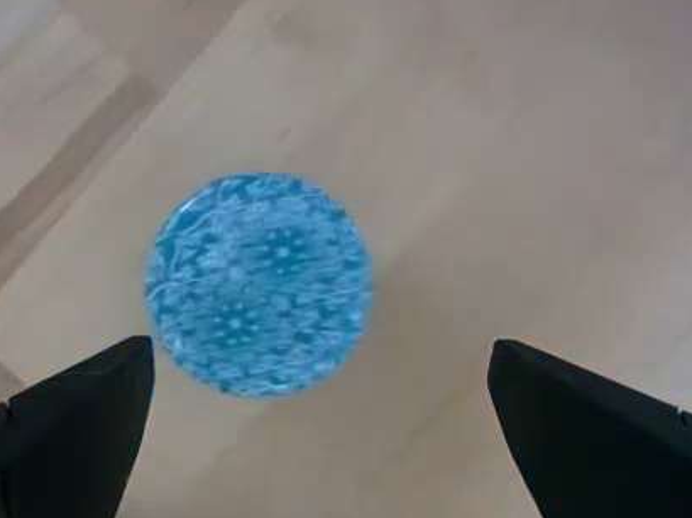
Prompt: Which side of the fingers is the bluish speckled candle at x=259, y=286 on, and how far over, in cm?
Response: left by 1.3

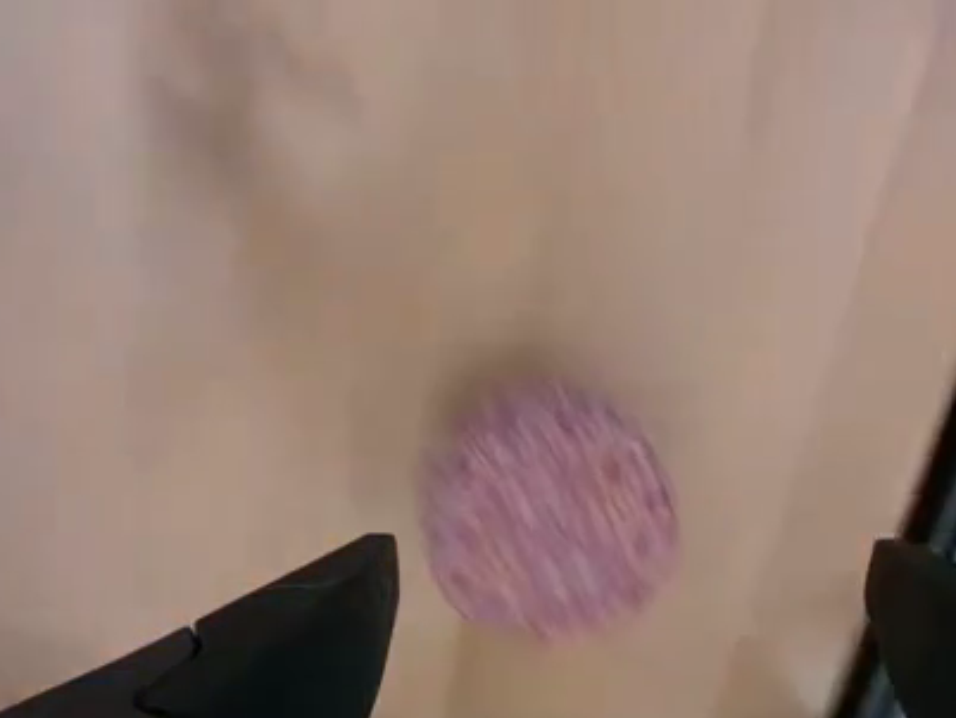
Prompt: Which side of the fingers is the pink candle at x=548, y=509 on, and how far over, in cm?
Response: left by 1.3

